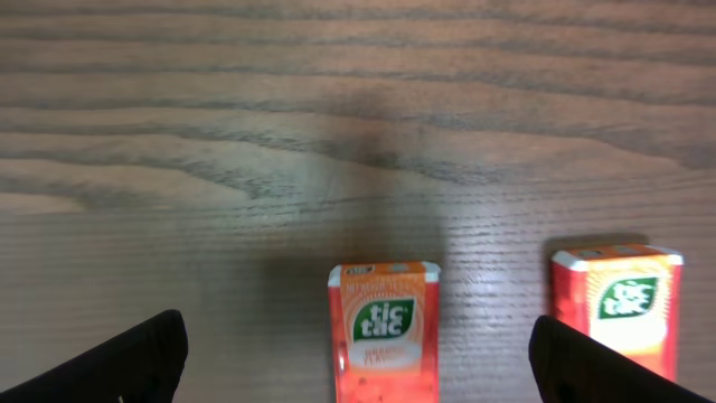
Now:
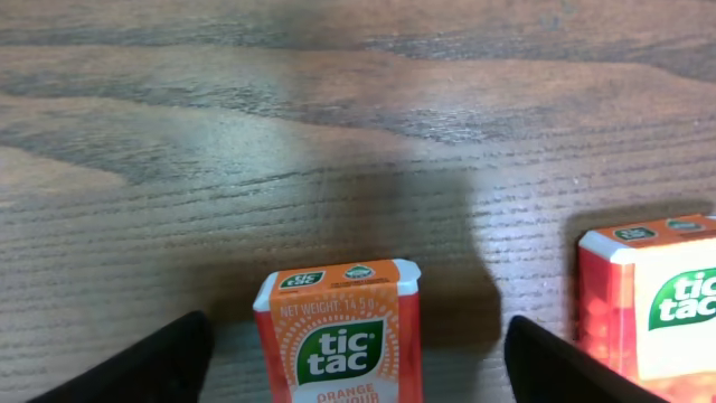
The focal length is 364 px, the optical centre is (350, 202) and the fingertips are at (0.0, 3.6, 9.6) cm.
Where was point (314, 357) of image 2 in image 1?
[365, 322]
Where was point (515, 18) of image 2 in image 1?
[509, 106]
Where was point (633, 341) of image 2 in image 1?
[588, 327]
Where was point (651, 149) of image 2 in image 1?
[602, 196]
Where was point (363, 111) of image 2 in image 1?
[405, 160]
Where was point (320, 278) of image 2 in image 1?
[371, 269]
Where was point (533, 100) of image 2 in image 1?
[520, 158]
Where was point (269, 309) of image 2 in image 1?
[339, 285]
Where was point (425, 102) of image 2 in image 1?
[447, 156]
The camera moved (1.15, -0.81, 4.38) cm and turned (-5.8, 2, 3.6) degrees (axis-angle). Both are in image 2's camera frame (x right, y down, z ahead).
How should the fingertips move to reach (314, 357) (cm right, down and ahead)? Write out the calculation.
In image 1: (365, 322)
Lens distortion: small
Corrected for the turn = (365, 322) rotated by (5.8, -2, -3.6) degrees = (358, 282)
Disparity in y = 282 - 357 = -75 px
Pixels from centre = 282 - 202 = 80 px
Depth = (focal length * move down - pixels from centre * move ahead) / disparity = (364 * (-0.81) - 80 * 4.38) / (-75) = (-294.84 - 350.4) / (-75) = -645.24 / (-75) = 8.6 cm
Right of the camera = (x - centre x) * depth / focal length = (314 - 350) * 8.6 / 364 = -0.9 cm
Down from the camera = (y - centre y) * depth / focal length = (357 - 202) * 8.6 / 364 = 3.7 cm
From the fingertips = (right, down, depth) - fingertips = (-0.9, 3.7, 8.6) - (0.0, 3.6, 9.6) = (-0.9, 0.1, -1.0) cm
Between the fingers? yes
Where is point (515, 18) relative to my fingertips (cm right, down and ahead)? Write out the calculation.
In image 1: (509, 106)
Lens distortion: small
Corrected for the turn = (509, 106) rotated by (5.8, -2, -3.6) degrees = (492, 57)
Disparity in y = 57 - 18 = 39 px
Pixels from centre = 57 - 202 = -145 px
Depth = (focal length * move down - pixels from centre * move ahead) / disparity = (364 * (-0.81) - (-145) * 4.38) / 39 = (-294.84 - (-635.1)) / 39 = 340.26 / 39 = 8.7 cm
Right of the camera = (x - centre x) * depth / focal length = (515 - 350) * 8.7 / 364 = 3.9 cm
Down from the camera = (y - centre y) * depth / focal length = (18 - 202) * 8.7 / 364 = -4.4 cm
From the fingertips = (right, down, depth) - fingertips = (3.9, -4.4, 8.7) - (0.0, 3.6, 9.6) = (3.9, -8.0, -0.9) cm
Between the fingers? no
